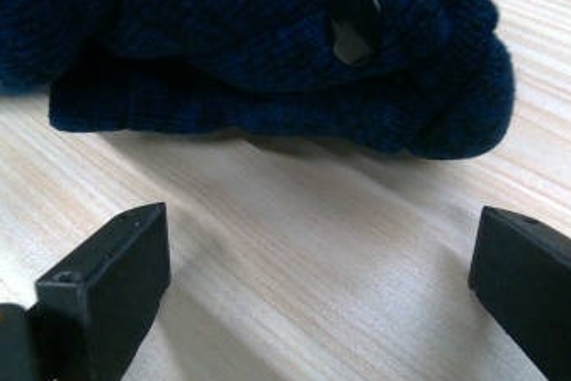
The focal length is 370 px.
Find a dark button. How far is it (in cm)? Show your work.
Pixel: (354, 11)
Opposite edges: (330, 28), (383, 28)
Size in pixels = 383 - 330 = 53 px
Actual size ≈ 1.1 cm
Distance = focal length · actual size / size in pixels = 370 · 1.1 / 53 = 7.7 cm
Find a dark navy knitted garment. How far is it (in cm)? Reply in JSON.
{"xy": [245, 36], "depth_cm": 8.2}
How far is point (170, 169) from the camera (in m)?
0.12
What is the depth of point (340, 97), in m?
0.10
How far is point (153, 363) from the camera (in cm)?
9.3
